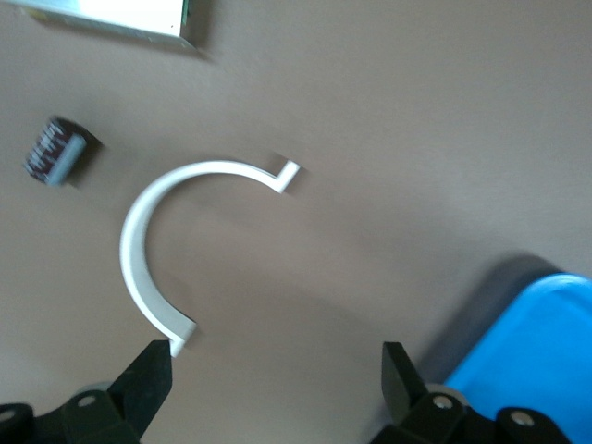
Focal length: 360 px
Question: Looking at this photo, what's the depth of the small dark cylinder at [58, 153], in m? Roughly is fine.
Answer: about 0.27 metres

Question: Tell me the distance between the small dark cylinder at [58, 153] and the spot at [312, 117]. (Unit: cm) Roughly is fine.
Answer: about 19 centimetres

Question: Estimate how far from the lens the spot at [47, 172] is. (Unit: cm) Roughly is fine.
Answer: about 27 centimetres

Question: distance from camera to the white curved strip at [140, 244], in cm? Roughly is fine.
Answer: about 30 centimetres

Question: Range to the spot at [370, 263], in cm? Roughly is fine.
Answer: about 31 centimetres

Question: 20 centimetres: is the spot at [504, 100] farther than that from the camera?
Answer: yes

